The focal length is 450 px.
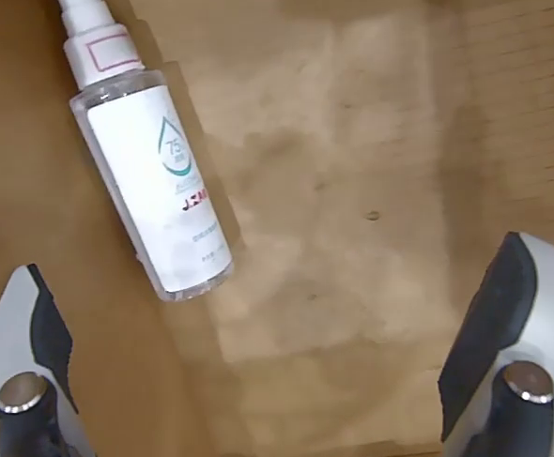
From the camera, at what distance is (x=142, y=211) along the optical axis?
186 mm

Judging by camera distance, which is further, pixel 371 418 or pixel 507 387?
pixel 371 418

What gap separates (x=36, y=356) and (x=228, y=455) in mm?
223

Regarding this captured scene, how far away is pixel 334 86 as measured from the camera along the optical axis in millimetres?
204

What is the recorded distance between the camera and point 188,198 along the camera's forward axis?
0.608 ft

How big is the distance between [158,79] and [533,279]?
0.15 m

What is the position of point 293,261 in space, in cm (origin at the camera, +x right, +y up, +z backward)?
(0.8, -2.0, -23.6)

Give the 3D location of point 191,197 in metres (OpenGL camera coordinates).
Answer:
(-0.035, 0.010, -0.186)

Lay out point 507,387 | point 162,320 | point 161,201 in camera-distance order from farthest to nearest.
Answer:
point 162,320 > point 161,201 > point 507,387

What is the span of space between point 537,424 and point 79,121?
0.18 metres

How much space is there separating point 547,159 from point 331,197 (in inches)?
3.96

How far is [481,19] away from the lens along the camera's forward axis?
18.6 cm

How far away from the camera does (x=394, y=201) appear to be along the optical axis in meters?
0.22

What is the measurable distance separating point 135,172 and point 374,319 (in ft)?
0.47

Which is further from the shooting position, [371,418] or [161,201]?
[371,418]

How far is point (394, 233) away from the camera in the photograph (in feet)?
0.74

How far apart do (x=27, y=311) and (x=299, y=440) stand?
216mm

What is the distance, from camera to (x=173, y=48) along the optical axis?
0.684 ft

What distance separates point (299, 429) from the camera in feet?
0.89

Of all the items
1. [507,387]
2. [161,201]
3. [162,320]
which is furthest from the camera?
[162,320]

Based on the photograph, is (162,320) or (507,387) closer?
(507,387)

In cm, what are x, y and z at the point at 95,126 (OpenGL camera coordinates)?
(-7.2, 3.8, -17.9)

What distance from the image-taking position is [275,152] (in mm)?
218
